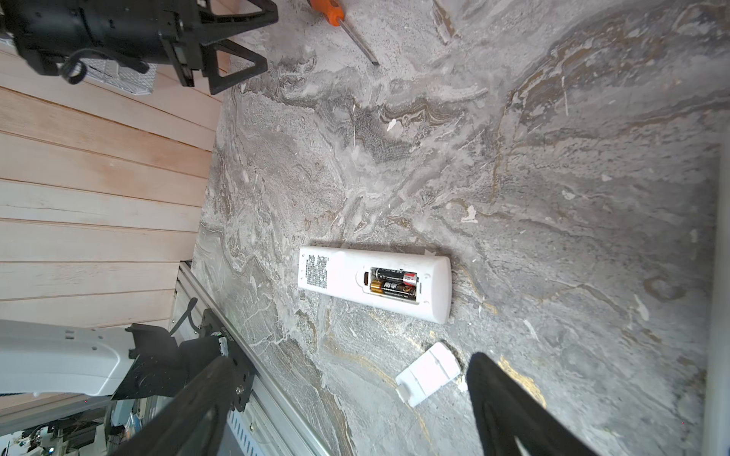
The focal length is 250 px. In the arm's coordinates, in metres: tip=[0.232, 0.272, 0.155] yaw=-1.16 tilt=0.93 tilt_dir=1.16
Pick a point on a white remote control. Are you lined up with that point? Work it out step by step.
White remote control: at (399, 282)
Where the gripper would land if lowered straight down: (468, 315)
Gap right in the picture ≈ -0.049 m
Gap up in the picture ≈ 0.023 m
Picture right, in the arm's axes = (cos(yaw), sin(yaw)) = (cos(-1.16), sin(-1.16)) = (0.399, -0.917)
Picture up, in the arm's axes = (-sin(yaw), cos(yaw)) = (0.917, 0.399)
Move = gap right × picture right + gap up × picture up = -0.049 × (0.399, -0.917) + 0.023 × (0.917, 0.399) = (0.002, 0.054) m
New position = tip + move = (0.232, 0.272) + (0.002, 0.054) = (0.234, 0.326) m
Distance to move = √(0.002² + 0.054²) = 0.054 m
Lined up (within 0.02 m)? 0.054 ≥ 0.02, so no
